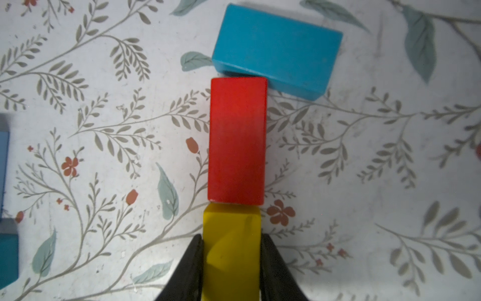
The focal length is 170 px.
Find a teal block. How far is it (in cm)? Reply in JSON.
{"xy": [275, 49], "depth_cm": 8.5}
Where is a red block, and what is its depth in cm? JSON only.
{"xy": [237, 140], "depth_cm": 8.7}
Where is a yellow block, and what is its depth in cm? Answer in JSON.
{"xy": [232, 227], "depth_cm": 8.2}
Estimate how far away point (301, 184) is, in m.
0.097
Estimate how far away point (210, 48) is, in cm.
10.4
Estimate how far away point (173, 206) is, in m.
0.105
